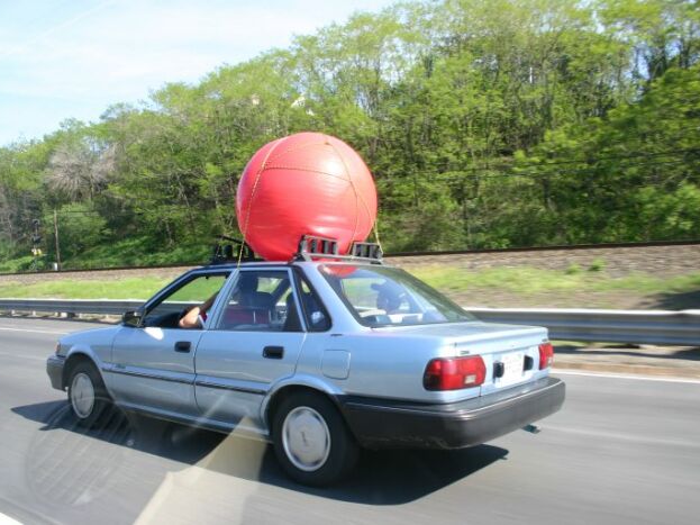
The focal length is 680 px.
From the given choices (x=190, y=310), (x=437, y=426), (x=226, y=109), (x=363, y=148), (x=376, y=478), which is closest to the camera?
(x=437, y=426)

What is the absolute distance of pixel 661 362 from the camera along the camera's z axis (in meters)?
8.64

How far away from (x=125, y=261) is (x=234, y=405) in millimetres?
46216

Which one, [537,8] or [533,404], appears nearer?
[533,404]

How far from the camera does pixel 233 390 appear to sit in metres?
4.73

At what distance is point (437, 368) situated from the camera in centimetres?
385

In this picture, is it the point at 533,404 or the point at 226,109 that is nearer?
the point at 533,404

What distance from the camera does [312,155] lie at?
21.1ft

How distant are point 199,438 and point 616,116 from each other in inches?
1019

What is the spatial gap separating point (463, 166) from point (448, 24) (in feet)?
28.5

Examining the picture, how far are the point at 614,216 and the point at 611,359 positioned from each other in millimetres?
19732

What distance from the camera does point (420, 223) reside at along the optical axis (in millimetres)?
31045

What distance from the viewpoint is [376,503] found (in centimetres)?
412

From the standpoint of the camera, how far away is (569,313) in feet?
32.0

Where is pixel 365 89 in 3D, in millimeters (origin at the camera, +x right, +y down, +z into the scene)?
(847, -9299, 36774)

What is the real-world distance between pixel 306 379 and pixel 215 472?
43.6 inches

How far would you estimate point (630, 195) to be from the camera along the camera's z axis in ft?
86.4

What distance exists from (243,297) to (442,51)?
34.2 m

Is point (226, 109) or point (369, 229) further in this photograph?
point (226, 109)

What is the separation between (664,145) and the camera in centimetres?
2580

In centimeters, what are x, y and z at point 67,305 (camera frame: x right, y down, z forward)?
(-787, 119, 1918)

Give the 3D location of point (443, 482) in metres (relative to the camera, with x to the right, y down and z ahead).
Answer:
(0.61, 1.43, 4.44)

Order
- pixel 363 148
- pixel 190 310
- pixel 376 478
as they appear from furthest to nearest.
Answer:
pixel 363 148 > pixel 190 310 > pixel 376 478
